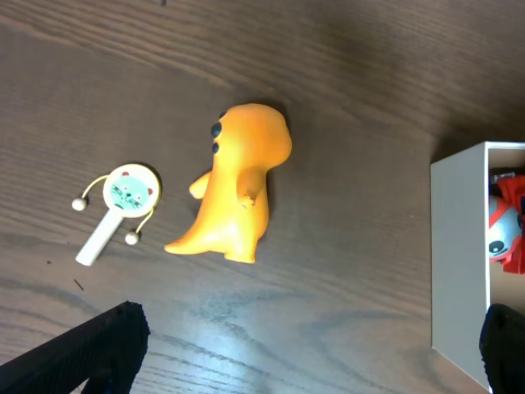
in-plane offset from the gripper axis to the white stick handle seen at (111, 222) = left by 18.3 cm; down by 9.3 cm
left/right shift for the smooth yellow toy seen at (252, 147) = left by 4.7 cm
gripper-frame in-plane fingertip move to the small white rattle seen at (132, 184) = left by 16.6 cm; down by 6.4 cm
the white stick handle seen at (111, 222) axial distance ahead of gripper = 21.2 cm
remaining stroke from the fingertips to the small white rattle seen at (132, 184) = 23.3 cm
